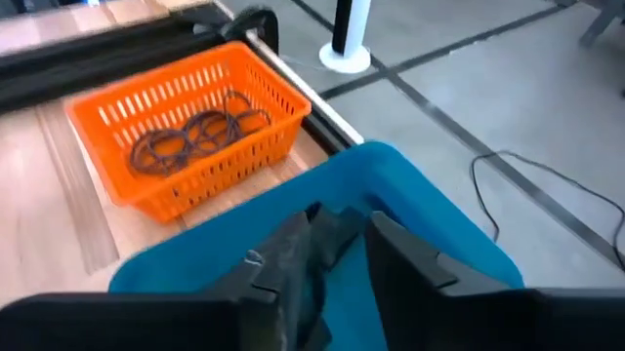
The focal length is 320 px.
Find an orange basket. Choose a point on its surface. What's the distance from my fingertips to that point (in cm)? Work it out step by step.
Where the fingertips would meet: at (341, 226), depth ≈ 10.9 cm
Orange basket: at (148, 102), depth ≈ 26.9 cm
Ahead = object depth - fingertip depth = 26.9 - 10.9 = 16.0 cm
Right of the fingertips ≈ -14.8 cm
Down from the fingertips ≈ -7.8 cm
Total distance = √(ahead² + right² + down²) = √(16.0² + (-14.8)² + (-7.8)²) = 23.1 cm
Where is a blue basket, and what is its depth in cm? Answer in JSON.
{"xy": [367, 179], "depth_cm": 24.2}
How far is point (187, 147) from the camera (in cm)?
28.1
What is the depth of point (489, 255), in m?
0.177
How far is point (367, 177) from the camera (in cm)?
24.0
